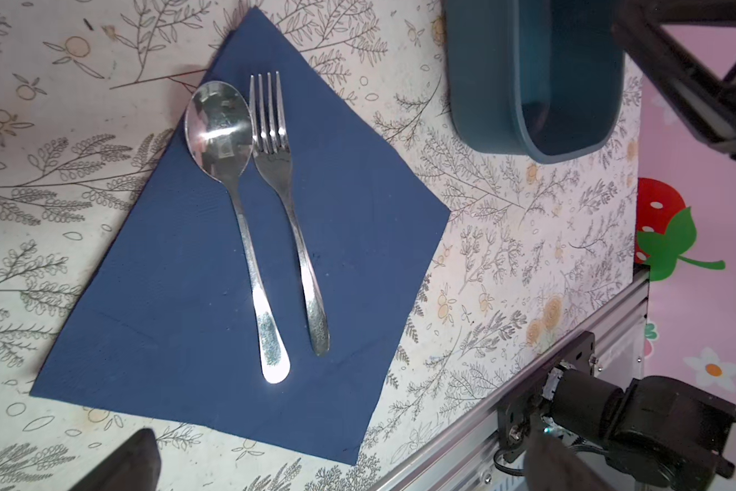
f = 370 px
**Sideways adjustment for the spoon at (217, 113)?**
My estimate is 6.1 centimeters left.

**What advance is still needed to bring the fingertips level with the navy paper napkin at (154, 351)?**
Roughly 8.6 centimeters.

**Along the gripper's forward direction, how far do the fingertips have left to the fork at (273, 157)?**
Roughly 15.0 centimeters.

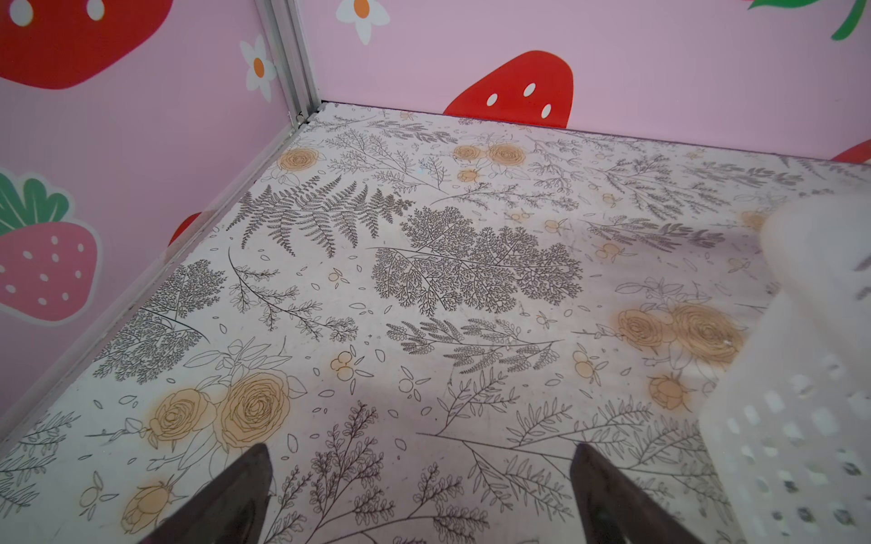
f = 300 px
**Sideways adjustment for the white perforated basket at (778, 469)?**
My estimate is 13.3 centimeters right.

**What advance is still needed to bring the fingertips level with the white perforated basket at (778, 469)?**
Roughly 0.9 centimeters.

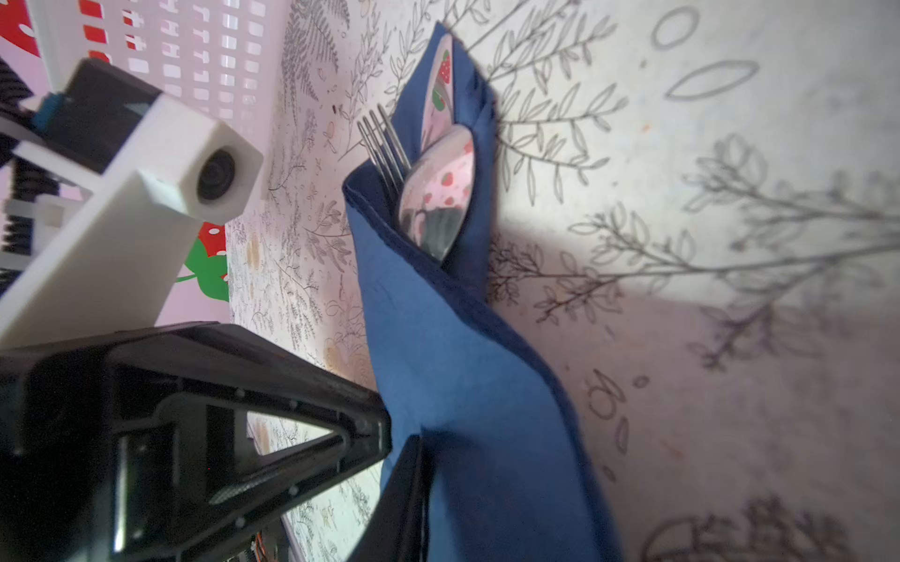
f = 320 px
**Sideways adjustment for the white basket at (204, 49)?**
My estimate is 13.4 centimeters left.

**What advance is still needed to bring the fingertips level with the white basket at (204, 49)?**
Roughly 15.4 centimeters.

